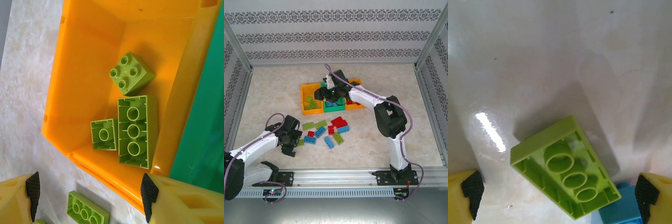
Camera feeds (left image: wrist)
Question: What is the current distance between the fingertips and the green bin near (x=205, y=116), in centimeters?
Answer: around 6.2 cm

